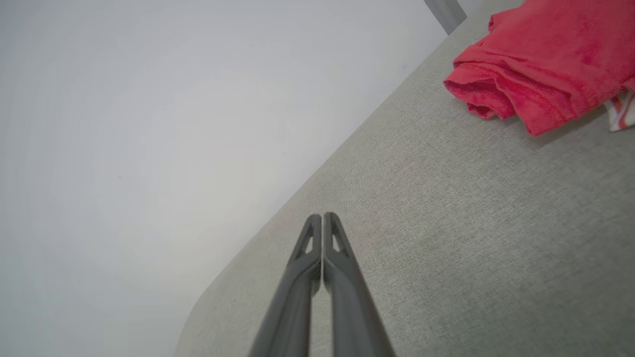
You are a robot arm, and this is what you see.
Prompt: Of the surface at (48, 51) and the surface at (542, 13), which has the smaller depth?
Response: the surface at (542, 13)

Prompt: Of the surface at (526, 178) and the surface at (490, 121), which has the smaller depth?
Response: the surface at (526, 178)

Prompt: Of the surface at (404, 141) and the garment at (545, 60), which has the smaller depth?
Response: the garment at (545, 60)

Prompt: Along the viewing direction, how far away is the surface at (404, 343)?
Response: 16.7 cm

Prompt: How far does the garment at (545, 60) sit from the surface at (542, 13)?
Response: 4.8 cm

Prompt: Please determine how far apart the surface at (490, 121) and the surface at (404, 343) are.
Response: 18.8 cm

